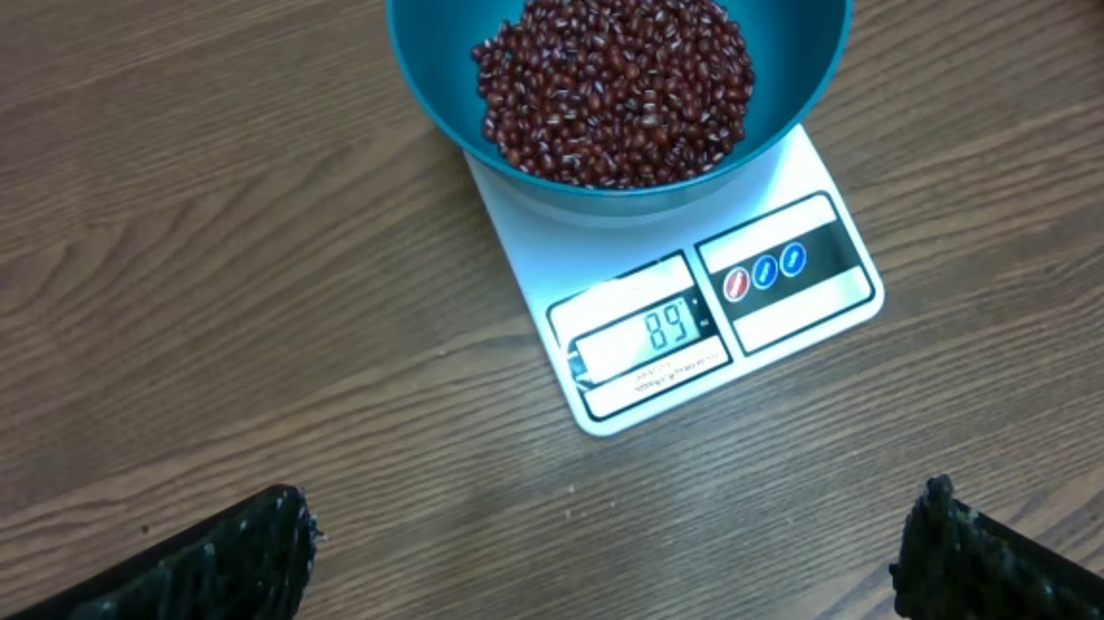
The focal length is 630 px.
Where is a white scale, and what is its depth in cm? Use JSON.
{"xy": [692, 290], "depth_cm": 28.1}
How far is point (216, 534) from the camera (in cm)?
7.4
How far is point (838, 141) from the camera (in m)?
0.318
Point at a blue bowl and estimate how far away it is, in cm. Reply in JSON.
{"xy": [619, 52], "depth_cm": 27.4}
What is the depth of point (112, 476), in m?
0.284
